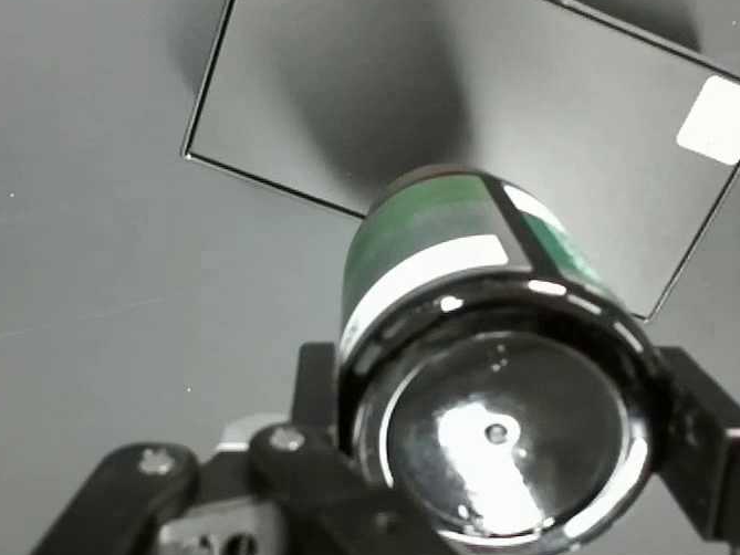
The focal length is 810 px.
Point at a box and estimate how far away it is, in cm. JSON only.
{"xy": [564, 86], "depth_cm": 29.7}
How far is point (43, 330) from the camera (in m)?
0.419
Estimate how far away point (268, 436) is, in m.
0.122
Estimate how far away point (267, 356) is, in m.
0.424
